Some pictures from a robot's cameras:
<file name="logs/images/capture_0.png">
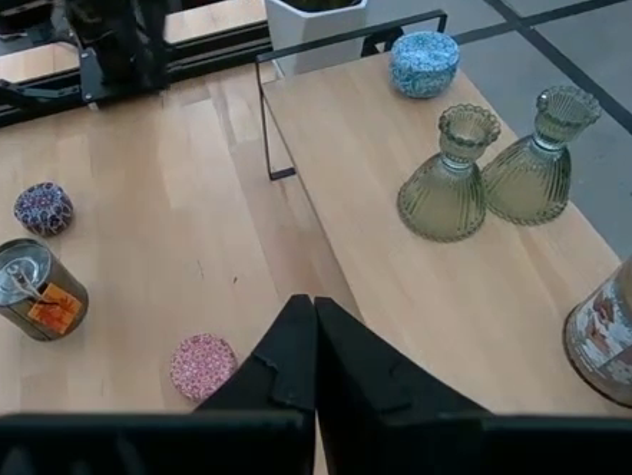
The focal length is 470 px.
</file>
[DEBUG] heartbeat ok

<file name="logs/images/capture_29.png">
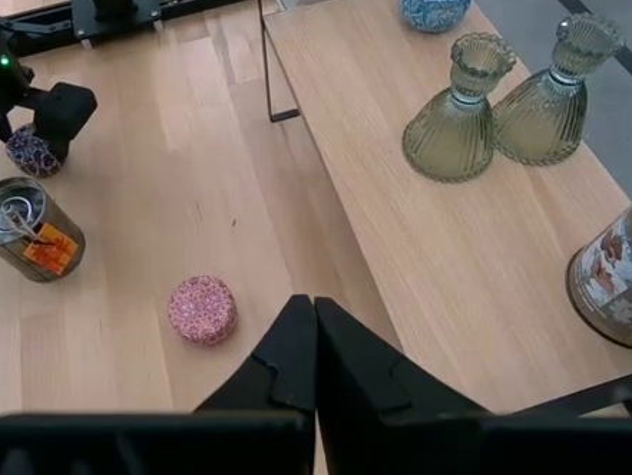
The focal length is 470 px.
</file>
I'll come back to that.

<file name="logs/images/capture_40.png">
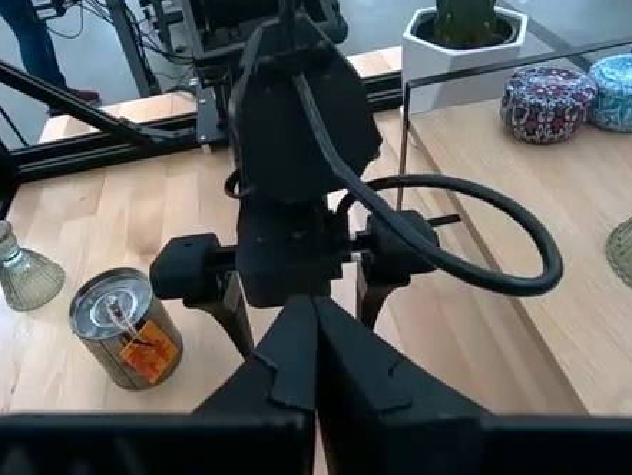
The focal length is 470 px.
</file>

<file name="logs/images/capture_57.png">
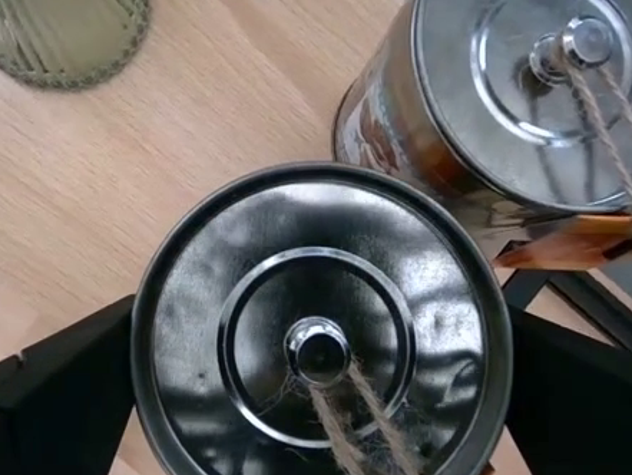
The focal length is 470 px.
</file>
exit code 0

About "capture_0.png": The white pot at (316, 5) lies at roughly 58.0 cm from the camera.
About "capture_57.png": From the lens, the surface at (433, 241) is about 9.4 cm away.
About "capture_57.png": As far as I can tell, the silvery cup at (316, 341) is 8.8 cm from the camera.
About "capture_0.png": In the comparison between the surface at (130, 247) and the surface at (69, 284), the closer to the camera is the surface at (69, 284).
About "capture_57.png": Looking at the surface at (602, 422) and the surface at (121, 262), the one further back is the surface at (121, 262).
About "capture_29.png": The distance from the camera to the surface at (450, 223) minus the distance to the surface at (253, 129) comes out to -22.8 cm.
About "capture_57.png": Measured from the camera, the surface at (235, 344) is 9.0 cm away.
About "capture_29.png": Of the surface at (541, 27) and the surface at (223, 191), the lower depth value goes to the surface at (223, 191).
